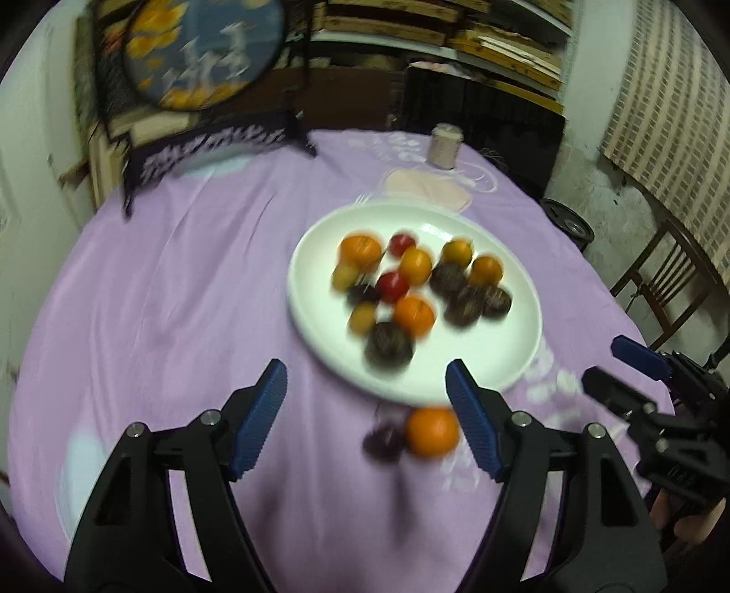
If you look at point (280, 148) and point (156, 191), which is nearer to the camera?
point (156, 191)

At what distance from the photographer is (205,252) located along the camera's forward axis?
289mm

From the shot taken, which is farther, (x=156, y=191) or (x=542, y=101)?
(x=542, y=101)

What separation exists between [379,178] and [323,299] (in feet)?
0.98

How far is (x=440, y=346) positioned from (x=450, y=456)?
100mm

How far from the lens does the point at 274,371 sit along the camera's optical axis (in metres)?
0.11

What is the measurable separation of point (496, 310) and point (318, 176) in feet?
1.16

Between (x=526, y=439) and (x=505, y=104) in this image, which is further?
(x=505, y=104)

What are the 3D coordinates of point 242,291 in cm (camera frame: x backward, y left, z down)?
(-26.0, 12.1, 0.2)

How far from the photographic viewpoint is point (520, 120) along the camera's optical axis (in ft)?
3.48

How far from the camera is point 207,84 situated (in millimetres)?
329

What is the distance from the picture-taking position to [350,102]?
3.300 ft

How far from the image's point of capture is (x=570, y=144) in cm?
114.6

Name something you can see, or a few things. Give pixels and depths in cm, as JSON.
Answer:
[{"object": "small dark fruit", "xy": [384, 441], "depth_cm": 16.6}, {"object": "purple table", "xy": [183, 297], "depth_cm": 24.2}, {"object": "white plate", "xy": [520, 361], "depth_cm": 21.3}]

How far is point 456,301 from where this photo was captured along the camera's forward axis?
0.25 meters

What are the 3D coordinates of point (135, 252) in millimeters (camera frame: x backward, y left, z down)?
(-282, 309, -50)

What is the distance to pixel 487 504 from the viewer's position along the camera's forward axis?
153mm

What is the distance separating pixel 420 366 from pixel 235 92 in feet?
1.72
